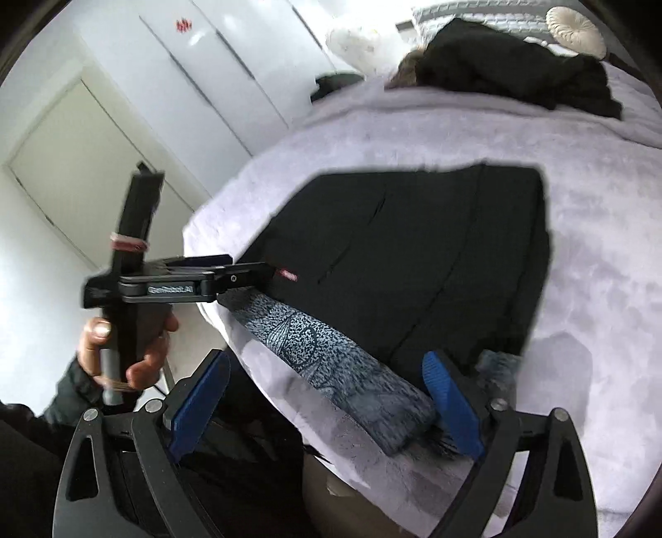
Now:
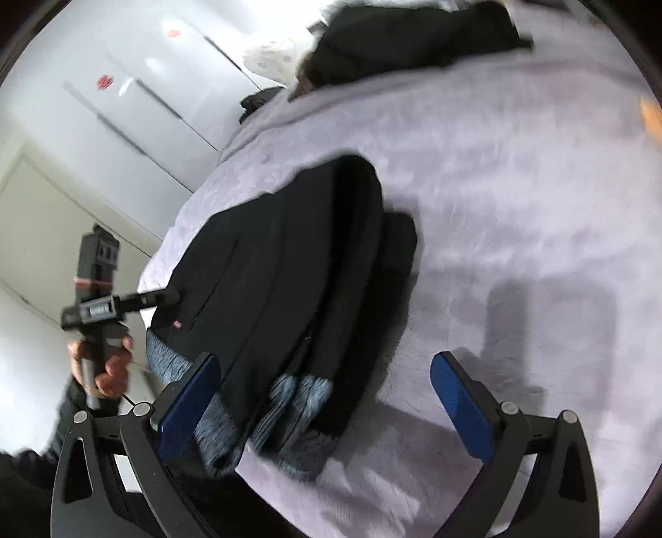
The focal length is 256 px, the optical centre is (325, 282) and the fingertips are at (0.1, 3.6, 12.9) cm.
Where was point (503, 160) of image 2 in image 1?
[605, 211]
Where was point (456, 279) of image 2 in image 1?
[576, 294]
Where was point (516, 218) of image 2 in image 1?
[615, 260]
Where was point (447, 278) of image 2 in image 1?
[570, 292]
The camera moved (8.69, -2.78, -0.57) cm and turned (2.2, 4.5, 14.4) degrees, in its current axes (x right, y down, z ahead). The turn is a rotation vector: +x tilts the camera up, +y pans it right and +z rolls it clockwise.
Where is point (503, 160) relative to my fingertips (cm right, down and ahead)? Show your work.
In image 1: (605, 211)
Lens distortion: too large to triangulate
Depth by eye ≈ 14.0 cm
Right of the camera ≈ 13.2 cm
Down from the camera ≈ -9.1 cm
Offset = (right, down, depth) − fingertips = (13.2, -9.1, 14.0) − (0.1, 3.6, 12.9) = (13.1, -12.7, 1.1) cm
Between the fingers? no
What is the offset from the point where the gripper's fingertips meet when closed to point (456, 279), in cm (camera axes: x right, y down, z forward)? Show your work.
In image 1: (576, 294)
Lens distortion: too large to triangulate
Depth by eye ≈ 12.6 cm
Right of the camera ≈ 7.1 cm
Down from the camera ≈ -0.2 cm
Offset = (right, down, depth) − fingertips = (7.1, -0.2, 12.6) − (0.1, 3.6, 12.9) = (7.0, -3.8, -0.3) cm
Between the fingers? no
